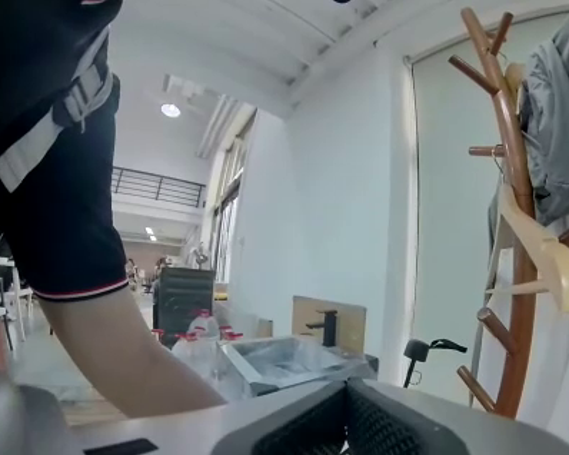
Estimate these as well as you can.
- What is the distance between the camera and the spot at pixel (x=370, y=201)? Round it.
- 95 centimetres.
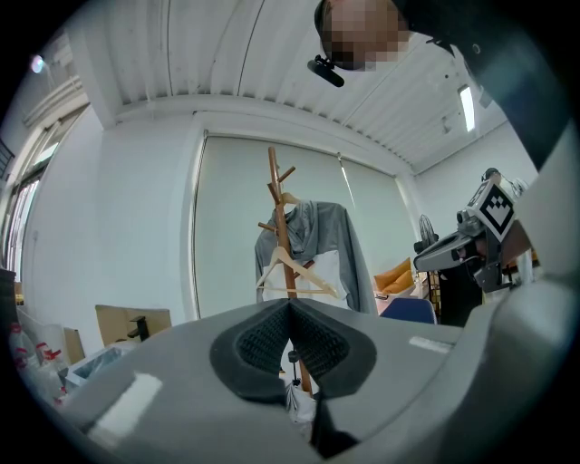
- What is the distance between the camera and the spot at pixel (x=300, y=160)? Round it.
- 151 centimetres.
